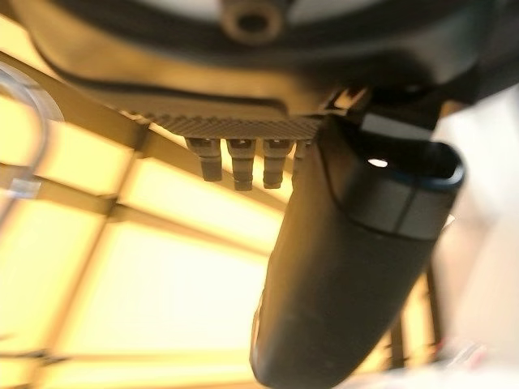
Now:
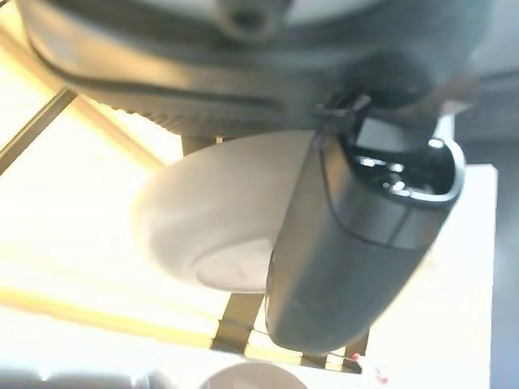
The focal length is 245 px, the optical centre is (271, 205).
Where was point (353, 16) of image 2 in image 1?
on the gripper
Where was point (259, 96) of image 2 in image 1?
on the gripper
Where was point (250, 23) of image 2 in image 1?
on the gripper
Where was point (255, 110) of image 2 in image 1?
on the gripper
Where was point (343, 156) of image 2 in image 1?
on the gripper
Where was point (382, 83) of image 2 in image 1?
on the gripper
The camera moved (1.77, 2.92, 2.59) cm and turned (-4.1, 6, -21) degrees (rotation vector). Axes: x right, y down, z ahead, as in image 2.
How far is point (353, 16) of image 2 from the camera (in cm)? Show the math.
Same point in image 1: it moves with the camera, so can't triangulate
Depth ≈ 4.3 cm
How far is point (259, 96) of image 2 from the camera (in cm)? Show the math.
Same point in image 1: it moves with the camera, so can't triangulate
Depth ≈ 5.7 cm
